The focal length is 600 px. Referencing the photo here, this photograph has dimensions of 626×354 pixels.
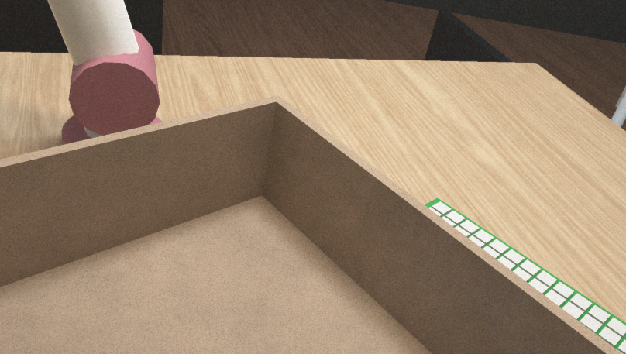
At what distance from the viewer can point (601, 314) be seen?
1.893ft

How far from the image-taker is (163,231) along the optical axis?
0.59m

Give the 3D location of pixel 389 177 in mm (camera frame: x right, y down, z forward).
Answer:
(94, 0, 740)

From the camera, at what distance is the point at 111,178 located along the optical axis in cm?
51.3

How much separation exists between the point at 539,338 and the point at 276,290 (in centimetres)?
22.9

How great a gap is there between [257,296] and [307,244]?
0.09 meters

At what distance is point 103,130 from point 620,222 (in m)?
0.62

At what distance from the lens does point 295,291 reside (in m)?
0.55

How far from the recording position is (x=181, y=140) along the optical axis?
0.54m

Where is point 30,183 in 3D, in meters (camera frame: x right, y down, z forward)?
(-0.218, 0.005, 0.465)

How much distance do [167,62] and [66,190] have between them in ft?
1.44

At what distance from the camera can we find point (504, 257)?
62.6 centimetres

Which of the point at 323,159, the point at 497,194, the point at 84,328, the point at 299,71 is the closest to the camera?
the point at 84,328

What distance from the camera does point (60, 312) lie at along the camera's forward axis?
48.8cm

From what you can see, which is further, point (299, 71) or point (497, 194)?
point (299, 71)

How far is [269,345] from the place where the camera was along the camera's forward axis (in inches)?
19.57

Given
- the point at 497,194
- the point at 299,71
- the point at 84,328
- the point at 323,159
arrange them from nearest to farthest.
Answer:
the point at 84,328, the point at 323,159, the point at 497,194, the point at 299,71

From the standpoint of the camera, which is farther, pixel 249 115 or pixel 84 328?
pixel 249 115

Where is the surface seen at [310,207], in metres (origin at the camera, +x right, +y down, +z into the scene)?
(-0.003, 0.030, 0.599)

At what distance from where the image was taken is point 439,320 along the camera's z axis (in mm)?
502

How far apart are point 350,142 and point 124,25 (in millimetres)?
327

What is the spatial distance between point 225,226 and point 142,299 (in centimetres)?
12.3
